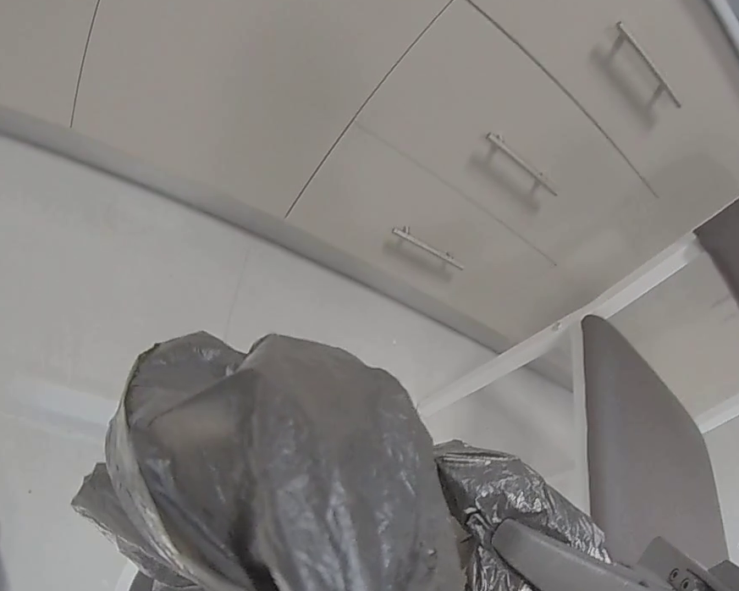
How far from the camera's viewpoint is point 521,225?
746 mm

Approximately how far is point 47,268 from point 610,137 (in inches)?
33.38

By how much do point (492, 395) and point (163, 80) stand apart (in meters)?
0.907

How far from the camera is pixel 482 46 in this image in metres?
0.533

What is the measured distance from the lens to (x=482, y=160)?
0.660 meters

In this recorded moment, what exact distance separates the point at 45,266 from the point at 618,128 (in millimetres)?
859

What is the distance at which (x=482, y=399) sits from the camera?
3.268 ft

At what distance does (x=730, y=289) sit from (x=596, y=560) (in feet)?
1.840

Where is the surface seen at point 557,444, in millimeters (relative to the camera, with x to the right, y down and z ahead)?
(509, 389, 1068)

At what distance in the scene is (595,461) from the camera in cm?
38.2

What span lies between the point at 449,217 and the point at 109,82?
55.5 cm

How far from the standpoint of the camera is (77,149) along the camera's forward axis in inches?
28.19

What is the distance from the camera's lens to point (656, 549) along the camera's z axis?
141mm

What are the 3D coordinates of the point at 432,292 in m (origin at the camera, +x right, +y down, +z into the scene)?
(0.127, -0.008, 0.894)

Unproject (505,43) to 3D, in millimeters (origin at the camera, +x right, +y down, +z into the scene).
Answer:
(157, -326, 525)

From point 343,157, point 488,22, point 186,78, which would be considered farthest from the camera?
point 343,157

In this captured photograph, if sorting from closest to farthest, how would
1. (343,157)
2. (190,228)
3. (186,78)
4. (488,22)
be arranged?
(488,22), (186,78), (343,157), (190,228)

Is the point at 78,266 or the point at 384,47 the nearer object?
the point at 384,47

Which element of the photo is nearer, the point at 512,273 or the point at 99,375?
the point at 99,375

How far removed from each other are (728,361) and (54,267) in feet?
4.984

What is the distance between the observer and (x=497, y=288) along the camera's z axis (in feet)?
2.860

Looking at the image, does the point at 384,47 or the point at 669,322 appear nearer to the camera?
the point at 384,47

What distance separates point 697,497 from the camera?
45.6 cm
